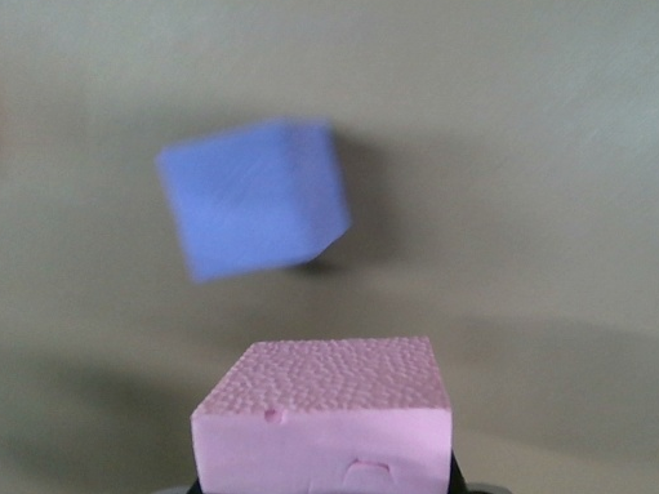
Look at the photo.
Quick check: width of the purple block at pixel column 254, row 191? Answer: around 5.2 cm
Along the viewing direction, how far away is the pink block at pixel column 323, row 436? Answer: around 11.4 cm
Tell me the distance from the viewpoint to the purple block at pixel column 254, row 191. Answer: around 18.2 cm
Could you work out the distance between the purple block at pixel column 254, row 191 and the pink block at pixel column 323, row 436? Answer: around 10.1 cm
